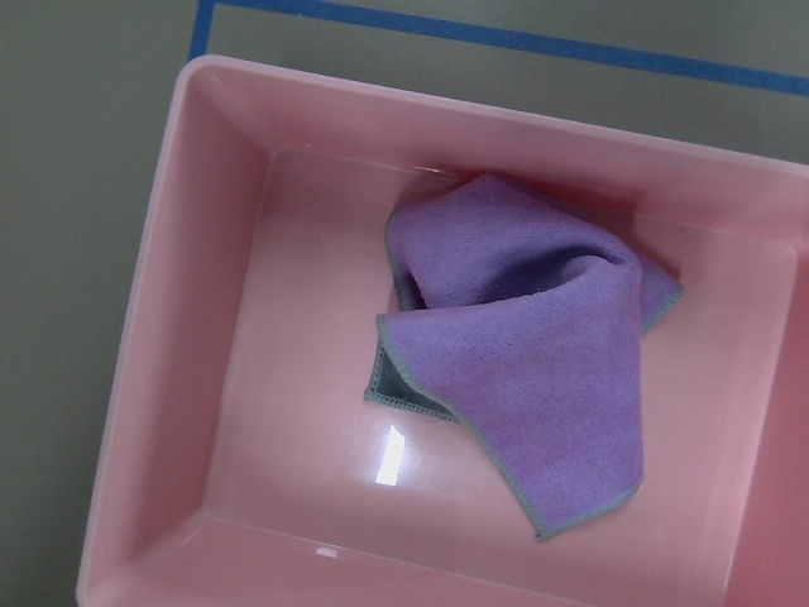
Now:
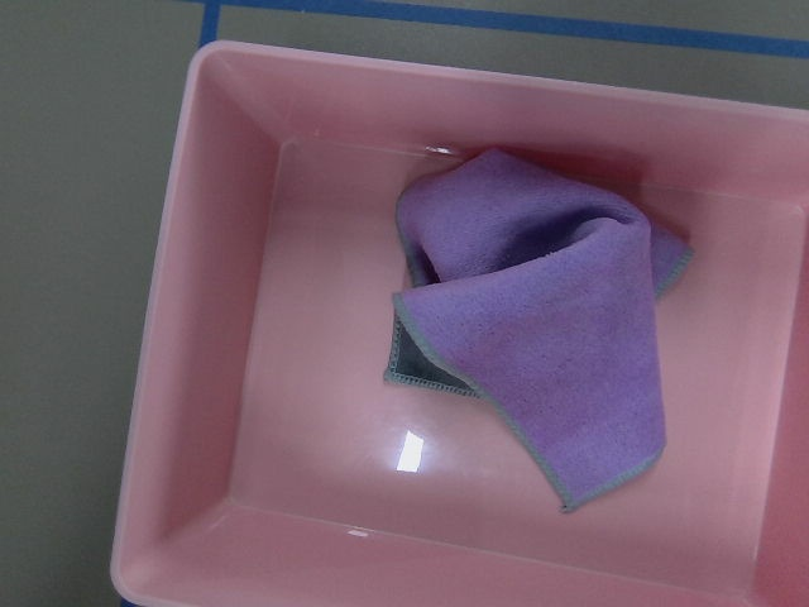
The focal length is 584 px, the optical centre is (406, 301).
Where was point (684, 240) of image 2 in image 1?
[675, 277]
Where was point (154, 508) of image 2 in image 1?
[124, 527]
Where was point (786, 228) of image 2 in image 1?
[778, 269]
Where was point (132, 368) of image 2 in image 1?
[109, 372]
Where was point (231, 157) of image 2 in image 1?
[218, 170]
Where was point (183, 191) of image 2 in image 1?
[166, 208]
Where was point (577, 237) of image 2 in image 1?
[566, 274]
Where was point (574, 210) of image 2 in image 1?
[565, 246]
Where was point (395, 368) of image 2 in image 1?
[376, 388]
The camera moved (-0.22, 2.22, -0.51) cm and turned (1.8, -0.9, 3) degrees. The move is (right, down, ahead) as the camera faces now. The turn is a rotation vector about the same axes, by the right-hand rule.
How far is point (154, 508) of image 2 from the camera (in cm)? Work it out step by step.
In image 1: (124, 527)
Lens distortion: small
With the camera's turn undone = (124, 527) rotated by (-1.8, 0.9, -3) degrees = (144, 561)
Disparity in y = 561 − 508 = 53 px
Pixels from centre = 561 − 301 = 260 px
Depth = (focal length × move down − pixels from centre × move ahead) ÷ disparity = (584 × 2.22 − 260 × (-0.51)) ÷ 53 = (1296.48 − (-132.6)) ÷ 53 = 1429.08 ÷ 53 = 27.0 cm
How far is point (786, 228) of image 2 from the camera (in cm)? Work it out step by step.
In image 1: (778, 269)
Lens distortion: small
With the camera's turn undone = (778, 269) rotated by (-1.8, 0.9, -3) degrees = (789, 267)
Disparity in y = 267 − 228 = 39 px
Pixels from centre = 267 − 301 = -34 px
Depth = (focal length × move down − pixels from centre × move ahead) ÷ disparity = (584 × 2.22 − (-34) × (-0.51)) ÷ 39 = (1296.48 − 17.34) ÷ 39 = 1279.14 ÷ 39 = 32.8 cm
